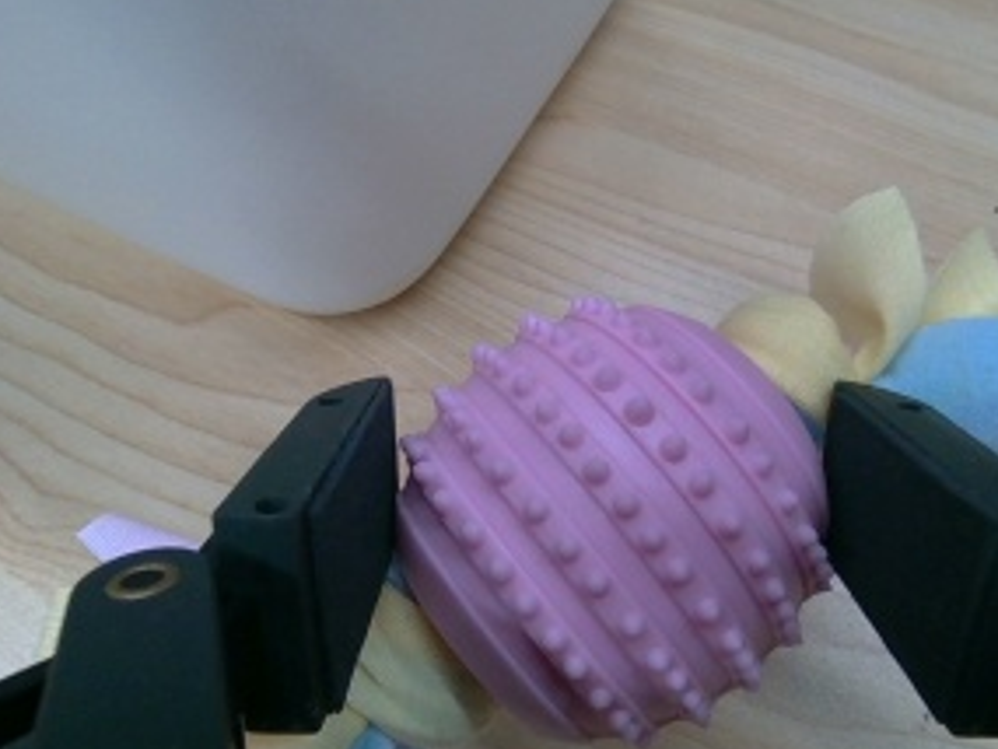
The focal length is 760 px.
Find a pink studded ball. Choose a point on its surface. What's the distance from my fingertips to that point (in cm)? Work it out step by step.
Where the fingertips would meet: at (608, 453), depth ≈ 11.2 cm
Pink studded ball: at (614, 505), depth ≈ 8.1 cm
Forward = object depth - fingertip depth = 8.1 - 11.2 = -3.1 cm
Right of the fingertips ≈ -0.2 cm
Down from the fingertips ≈ 0.4 cm
Total distance = √(forward² + right² + down²) = √((-3.1)² + (-0.2)² + 0.4²) = 3.1 cm
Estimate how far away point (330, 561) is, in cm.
7.4
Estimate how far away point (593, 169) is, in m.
0.215
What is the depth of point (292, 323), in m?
0.201
